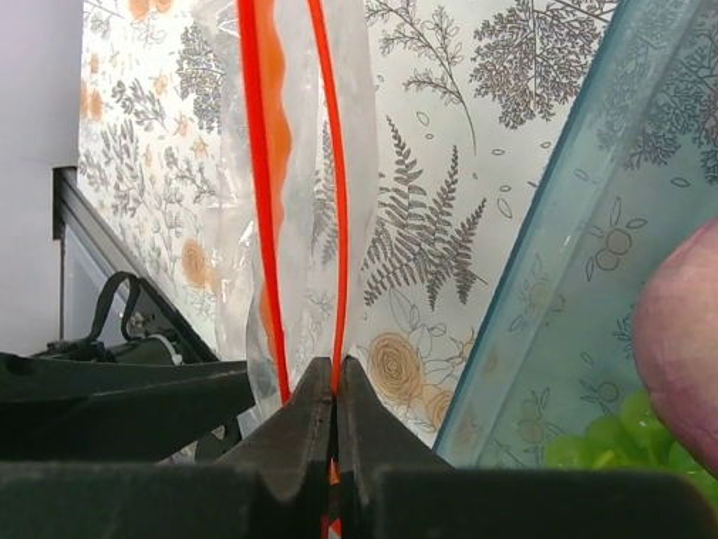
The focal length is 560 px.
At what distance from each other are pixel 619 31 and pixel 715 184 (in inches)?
2.45

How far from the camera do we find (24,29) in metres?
0.542

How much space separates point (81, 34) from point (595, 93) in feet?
1.822

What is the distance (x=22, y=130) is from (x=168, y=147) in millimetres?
257

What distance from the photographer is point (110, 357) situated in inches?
16.53

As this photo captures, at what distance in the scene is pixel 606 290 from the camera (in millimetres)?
214

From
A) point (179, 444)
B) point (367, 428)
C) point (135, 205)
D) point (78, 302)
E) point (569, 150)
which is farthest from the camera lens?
point (78, 302)

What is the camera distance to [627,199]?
20.4 cm

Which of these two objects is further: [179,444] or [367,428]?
[179,444]

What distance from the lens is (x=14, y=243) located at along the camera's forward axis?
647mm

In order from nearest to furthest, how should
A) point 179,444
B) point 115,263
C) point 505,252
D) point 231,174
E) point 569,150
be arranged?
point 179,444
point 569,150
point 505,252
point 231,174
point 115,263

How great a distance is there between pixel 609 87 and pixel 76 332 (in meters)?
0.695

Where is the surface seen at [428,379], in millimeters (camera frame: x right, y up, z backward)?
(35, -56, -283)

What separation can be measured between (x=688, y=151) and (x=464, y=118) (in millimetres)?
91

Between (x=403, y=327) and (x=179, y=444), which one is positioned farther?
(x=403, y=327)

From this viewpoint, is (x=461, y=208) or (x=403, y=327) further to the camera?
(x=403, y=327)

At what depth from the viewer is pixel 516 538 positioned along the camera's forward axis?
3.1 cm

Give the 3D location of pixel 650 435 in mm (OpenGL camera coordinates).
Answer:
(95, -54, -181)

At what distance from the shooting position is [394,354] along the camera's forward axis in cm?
29.8

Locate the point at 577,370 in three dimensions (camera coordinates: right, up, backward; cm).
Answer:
(8.8, -4.1, -22.6)

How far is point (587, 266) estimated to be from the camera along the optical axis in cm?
21.8

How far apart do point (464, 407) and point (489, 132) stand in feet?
0.419

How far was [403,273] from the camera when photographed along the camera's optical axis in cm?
28.6
